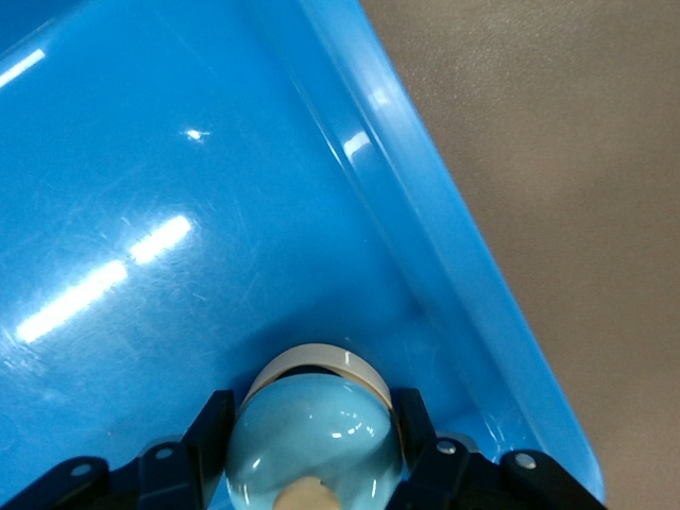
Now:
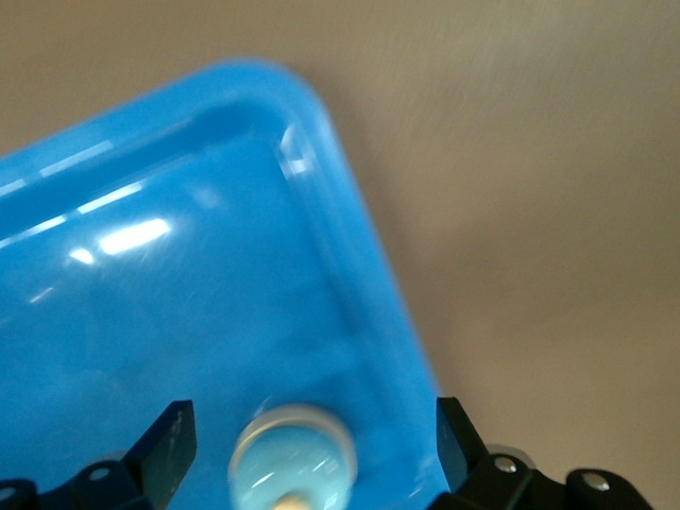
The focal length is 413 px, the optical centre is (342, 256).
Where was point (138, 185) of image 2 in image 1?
[40, 45]
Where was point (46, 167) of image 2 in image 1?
out of view
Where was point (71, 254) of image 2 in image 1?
out of view
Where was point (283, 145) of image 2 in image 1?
out of view
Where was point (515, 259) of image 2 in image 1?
[606, 88]
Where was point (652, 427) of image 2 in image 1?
out of view
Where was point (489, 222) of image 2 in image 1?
[557, 34]
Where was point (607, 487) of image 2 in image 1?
on the gripper
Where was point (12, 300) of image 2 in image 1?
out of view
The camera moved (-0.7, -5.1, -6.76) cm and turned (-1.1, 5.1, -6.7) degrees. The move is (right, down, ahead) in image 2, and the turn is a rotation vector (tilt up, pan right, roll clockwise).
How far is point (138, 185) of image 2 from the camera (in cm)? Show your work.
In image 1: (40, 45)
Lens distortion: small
Without the rotation = (40, 45) rotated by (1.1, -5.1, 6.7) degrees = (6, -20)
Disparity in y = -20 - 185 = -205 px
Pixels from centre = -20 - 256 = -276 px
Depth = (focal length × move down - pixels from centre × move ahead) / disparity = (413 × (-5.1) - (-276) × (-6.76)) / (-205) = (-2106.3 - 1865.76) / (-205) = -3972.06 / (-205) = 19.4 cm
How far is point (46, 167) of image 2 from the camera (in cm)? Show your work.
In image 1: out of view, so can't triangulate
Estimated depth ≈ 16.4 cm
